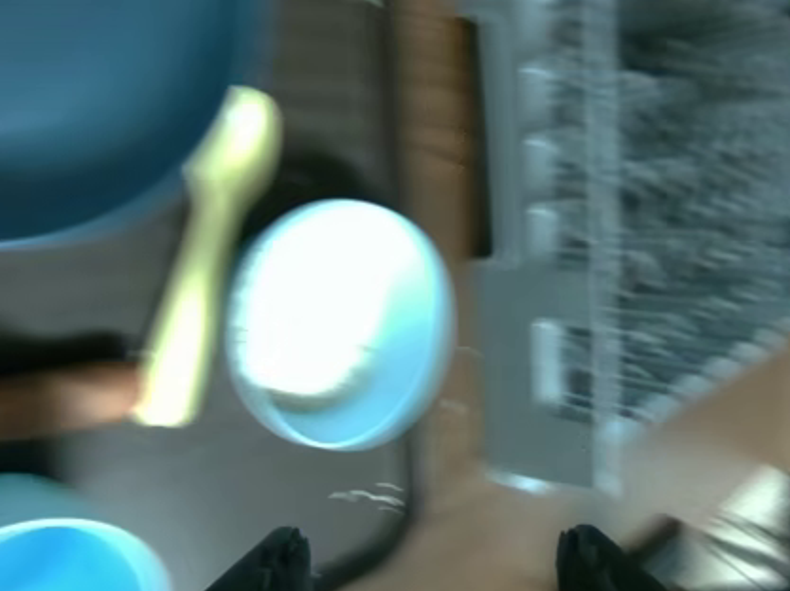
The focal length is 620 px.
- Which side of the image centre is crowded by the dark blue dish near (17, 110), left or right?
- left
- Would nudging the camera leftward bring the dark blue dish near (17, 110) closer to the middle of the view?
- yes
